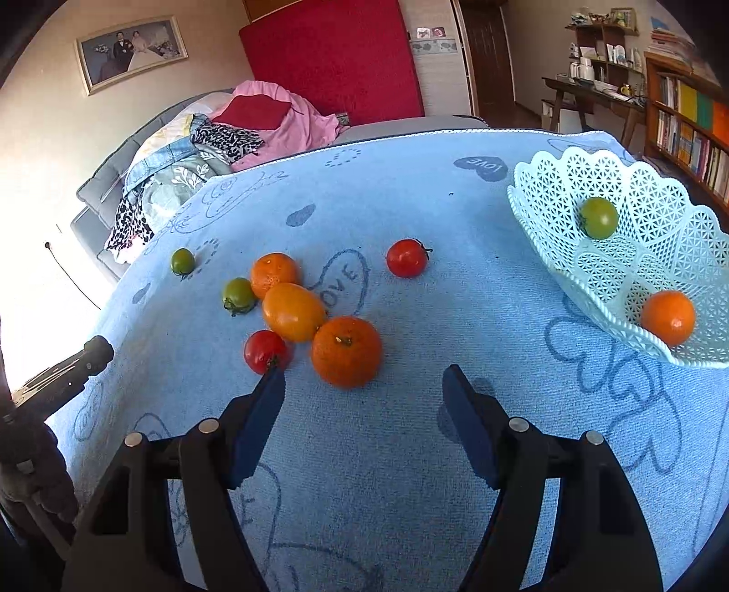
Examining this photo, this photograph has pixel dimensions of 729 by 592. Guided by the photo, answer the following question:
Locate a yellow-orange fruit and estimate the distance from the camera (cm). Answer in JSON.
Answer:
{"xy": [294, 311], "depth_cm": 16.5}

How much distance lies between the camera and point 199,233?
0.332 metres

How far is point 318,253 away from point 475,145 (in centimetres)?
28.1

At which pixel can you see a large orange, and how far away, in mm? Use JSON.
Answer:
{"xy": [346, 352], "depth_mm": 136}

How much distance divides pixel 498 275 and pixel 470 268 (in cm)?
2.1

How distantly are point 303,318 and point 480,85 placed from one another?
5393 millimetres

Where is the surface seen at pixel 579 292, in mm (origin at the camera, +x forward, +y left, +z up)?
(95, -96, 3)

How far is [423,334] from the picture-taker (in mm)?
164

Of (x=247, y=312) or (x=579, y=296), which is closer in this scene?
(x=579, y=296)

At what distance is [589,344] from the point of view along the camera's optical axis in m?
0.125

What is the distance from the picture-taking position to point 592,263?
153mm

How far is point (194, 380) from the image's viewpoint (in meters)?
0.179

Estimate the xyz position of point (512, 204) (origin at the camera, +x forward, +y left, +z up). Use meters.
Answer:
(0.138, -0.087, 0.054)

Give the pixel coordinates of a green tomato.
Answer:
(599, 217)

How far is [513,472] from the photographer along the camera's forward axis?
0.173ft

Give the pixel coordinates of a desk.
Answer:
[588, 91]

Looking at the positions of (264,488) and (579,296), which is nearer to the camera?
(579,296)

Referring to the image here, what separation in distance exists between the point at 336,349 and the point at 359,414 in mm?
39

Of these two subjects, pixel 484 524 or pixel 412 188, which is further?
pixel 412 188

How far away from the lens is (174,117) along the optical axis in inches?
53.32

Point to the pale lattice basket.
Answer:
[638,191]

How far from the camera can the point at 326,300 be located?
20.2 centimetres
